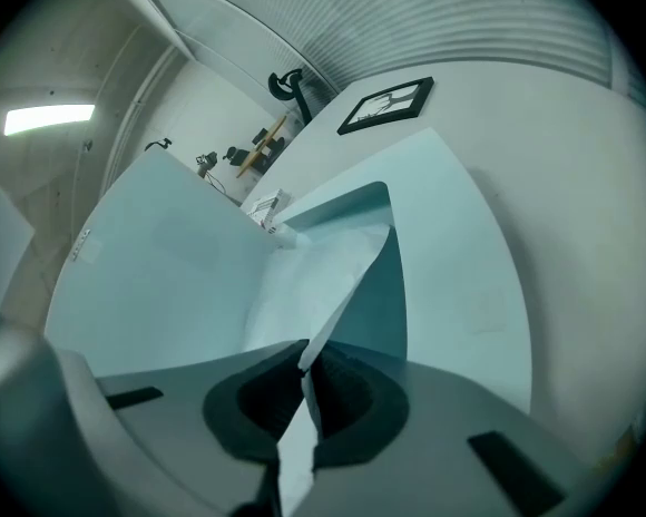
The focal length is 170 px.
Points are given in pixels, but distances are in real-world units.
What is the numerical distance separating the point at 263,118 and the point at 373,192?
3112 mm

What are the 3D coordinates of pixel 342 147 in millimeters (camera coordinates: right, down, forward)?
(45, -241, 328)

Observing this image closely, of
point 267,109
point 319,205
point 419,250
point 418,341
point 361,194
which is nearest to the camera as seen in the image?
point 418,341

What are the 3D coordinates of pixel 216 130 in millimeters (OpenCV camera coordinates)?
(-1695, -2095, 2031)

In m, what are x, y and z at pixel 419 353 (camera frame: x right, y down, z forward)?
(0.049, 0.047, 0.072)

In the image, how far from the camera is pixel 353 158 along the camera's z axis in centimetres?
28.5

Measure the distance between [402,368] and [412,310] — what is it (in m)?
0.03

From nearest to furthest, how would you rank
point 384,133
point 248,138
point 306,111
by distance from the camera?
1. point 384,133
2. point 306,111
3. point 248,138

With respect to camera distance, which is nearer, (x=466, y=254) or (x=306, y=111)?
(x=466, y=254)

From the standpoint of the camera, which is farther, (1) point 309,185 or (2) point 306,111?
(2) point 306,111

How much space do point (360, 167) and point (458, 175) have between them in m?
0.10

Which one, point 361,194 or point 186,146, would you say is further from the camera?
point 186,146

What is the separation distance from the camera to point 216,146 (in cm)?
220.6

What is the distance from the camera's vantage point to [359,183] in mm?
157

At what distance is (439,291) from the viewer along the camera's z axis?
80mm

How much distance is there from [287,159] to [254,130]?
103.01 inches

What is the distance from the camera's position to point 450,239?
0.09 m

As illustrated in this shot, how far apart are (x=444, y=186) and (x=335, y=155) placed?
11.70 inches

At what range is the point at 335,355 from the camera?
8.3 cm

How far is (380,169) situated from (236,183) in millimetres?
3377

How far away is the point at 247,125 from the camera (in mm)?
2139

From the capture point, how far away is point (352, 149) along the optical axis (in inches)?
11.77

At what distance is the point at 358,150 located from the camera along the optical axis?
0.933ft
